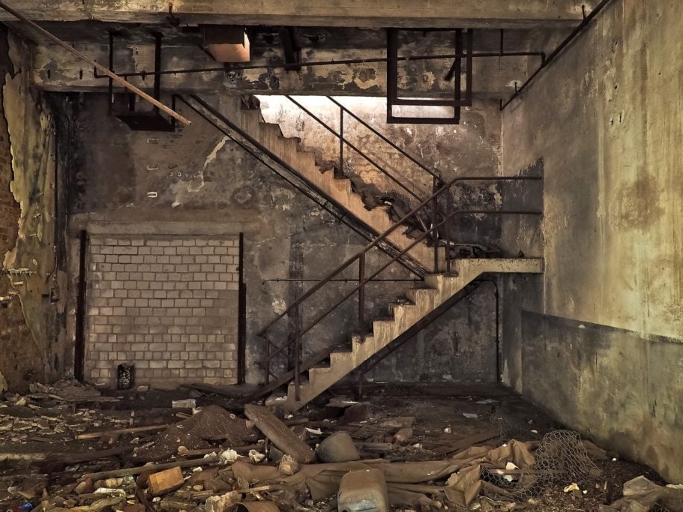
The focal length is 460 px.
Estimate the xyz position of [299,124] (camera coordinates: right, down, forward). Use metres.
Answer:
(-0.73, -2.30, 8.07)

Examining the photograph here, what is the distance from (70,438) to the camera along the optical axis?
541 centimetres

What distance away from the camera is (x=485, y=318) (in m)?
7.98

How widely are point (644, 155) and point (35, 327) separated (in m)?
8.18

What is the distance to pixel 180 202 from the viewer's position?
792cm

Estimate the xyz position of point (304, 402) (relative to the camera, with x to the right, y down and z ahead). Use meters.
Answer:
(-0.47, 1.89, 5.99)

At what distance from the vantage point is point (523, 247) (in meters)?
6.86

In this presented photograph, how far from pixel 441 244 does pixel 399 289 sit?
47.2 inches

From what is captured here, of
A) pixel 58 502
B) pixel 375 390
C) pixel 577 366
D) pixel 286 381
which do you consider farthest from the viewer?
pixel 375 390

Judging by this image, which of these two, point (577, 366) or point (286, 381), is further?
point (286, 381)

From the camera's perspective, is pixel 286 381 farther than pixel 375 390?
No

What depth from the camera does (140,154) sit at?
26.1 feet

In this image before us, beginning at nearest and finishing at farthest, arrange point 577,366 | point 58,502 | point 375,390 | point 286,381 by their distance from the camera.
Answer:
point 58,502, point 577,366, point 286,381, point 375,390

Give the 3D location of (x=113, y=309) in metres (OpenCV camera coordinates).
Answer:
(-3.79, 0.90, 7.84)

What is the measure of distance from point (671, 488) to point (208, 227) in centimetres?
682

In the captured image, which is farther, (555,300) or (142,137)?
(142,137)

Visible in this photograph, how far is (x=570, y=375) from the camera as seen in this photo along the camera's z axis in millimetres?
5433

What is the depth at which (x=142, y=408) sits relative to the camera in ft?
21.4

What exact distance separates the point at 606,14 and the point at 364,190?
414cm

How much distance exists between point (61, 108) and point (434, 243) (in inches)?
258

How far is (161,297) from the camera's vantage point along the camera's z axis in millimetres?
7808

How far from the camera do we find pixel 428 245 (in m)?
7.14

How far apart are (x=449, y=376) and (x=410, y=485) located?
4114mm
